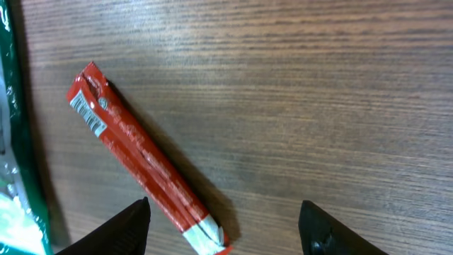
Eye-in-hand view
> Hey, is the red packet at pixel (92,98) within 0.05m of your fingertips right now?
No.
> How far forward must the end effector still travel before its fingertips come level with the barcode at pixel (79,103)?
6.9cm.
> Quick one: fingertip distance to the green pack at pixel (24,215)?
20.1cm.
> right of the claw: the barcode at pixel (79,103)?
No.
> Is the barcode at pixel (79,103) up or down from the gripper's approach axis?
Up.
